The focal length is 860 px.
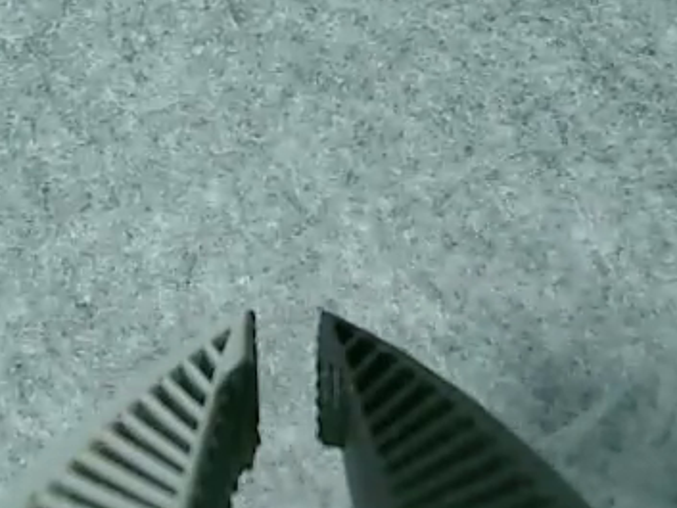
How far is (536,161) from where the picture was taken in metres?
0.219

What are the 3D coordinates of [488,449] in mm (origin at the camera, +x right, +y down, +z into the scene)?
(17, 23, 102)

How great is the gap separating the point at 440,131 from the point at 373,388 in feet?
0.393

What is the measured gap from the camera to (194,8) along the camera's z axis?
0.778 ft

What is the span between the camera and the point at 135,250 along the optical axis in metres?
0.228

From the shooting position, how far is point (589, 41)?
22.3cm

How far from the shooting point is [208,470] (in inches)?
3.92

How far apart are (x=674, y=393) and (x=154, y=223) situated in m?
0.136

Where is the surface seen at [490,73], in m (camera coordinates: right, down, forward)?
(0.040, -0.047, 0.224)

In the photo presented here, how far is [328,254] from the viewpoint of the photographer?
222 mm

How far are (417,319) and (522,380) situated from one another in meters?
0.029

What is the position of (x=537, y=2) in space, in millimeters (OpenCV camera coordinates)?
(53, -66, 226)

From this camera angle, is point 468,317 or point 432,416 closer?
point 432,416

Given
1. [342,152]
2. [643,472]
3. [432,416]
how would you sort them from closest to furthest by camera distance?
1. [432,416]
2. [643,472]
3. [342,152]

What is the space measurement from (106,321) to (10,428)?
3.6 centimetres

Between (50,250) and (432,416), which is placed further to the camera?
(50,250)

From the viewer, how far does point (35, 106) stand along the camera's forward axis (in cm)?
23.8

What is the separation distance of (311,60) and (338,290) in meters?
0.063

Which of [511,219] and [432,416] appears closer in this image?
[432,416]

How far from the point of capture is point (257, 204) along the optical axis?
0.742 ft

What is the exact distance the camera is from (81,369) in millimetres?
225

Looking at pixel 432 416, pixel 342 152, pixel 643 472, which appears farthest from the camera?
pixel 342 152

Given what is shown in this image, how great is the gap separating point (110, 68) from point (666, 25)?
0.149 metres
